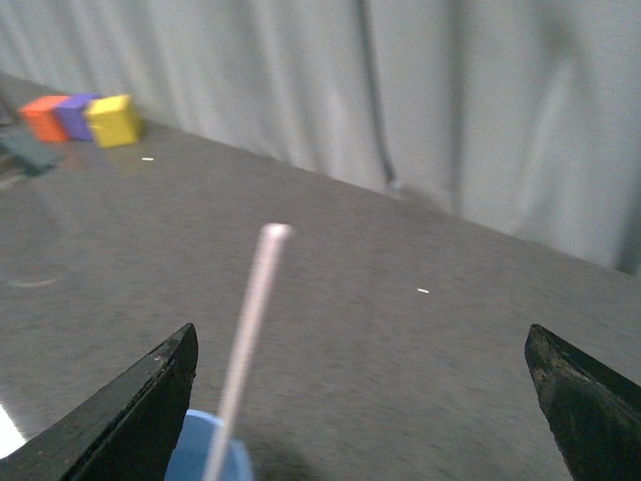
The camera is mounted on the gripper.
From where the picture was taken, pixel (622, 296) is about 349 millimetres away.
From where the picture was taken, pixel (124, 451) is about 69 millimetres away.
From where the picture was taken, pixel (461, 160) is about 416 millimetres away.
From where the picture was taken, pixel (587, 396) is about 79 millimetres away.
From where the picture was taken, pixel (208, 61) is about 555 millimetres away.
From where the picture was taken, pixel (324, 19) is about 402 millimetres away.
